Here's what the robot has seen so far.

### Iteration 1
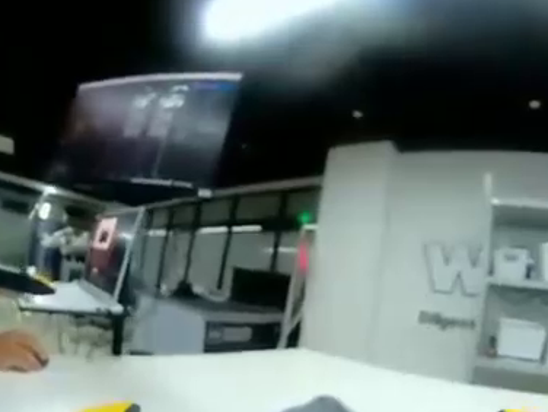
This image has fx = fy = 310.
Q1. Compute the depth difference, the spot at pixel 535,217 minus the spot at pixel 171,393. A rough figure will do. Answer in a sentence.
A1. That's about 120 cm.

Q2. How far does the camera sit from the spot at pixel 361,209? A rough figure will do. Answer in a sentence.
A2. I'd say 290 cm.


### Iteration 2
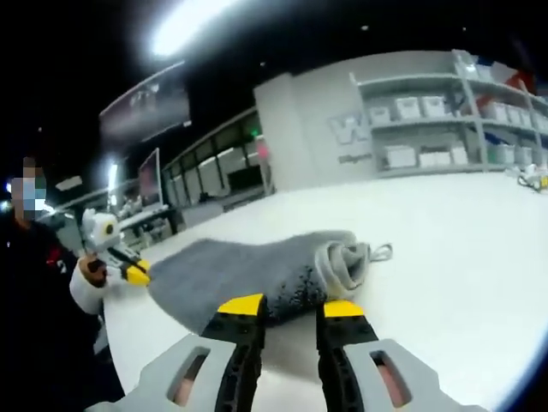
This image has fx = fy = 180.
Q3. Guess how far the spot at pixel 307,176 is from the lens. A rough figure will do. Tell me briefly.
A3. Looks like 281 cm.

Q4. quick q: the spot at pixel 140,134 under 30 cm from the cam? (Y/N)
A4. N

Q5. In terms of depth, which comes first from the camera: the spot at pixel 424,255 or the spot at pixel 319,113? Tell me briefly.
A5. Going with the spot at pixel 424,255.

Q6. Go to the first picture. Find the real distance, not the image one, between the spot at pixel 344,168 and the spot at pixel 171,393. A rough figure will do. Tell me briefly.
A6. Somewhere around 288 cm.

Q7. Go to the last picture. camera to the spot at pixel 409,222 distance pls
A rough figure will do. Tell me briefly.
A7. Depth: 33 cm.

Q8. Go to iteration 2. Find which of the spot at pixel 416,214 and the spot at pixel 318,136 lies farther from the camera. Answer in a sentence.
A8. The spot at pixel 318,136 is deeper.

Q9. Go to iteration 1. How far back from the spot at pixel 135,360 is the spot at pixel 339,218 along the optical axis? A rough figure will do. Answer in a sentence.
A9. The spot at pixel 339,218 sits 231 cm further back.

